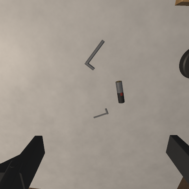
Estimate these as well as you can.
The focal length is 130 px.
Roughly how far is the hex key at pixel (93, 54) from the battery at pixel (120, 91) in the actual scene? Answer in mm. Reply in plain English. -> 127 mm or so.
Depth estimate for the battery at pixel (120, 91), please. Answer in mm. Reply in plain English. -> The depth is 374 mm.
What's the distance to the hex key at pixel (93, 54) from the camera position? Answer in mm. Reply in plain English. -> 351 mm, roughly.
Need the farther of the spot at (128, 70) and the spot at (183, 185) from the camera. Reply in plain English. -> Probably the spot at (183, 185).
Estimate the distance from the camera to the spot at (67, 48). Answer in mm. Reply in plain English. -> Depth: 354 mm.
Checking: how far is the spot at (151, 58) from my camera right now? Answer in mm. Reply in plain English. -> The camera is 361 mm from the spot at (151, 58).
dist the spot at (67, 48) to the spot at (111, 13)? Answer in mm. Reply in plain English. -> It comes to 143 mm.
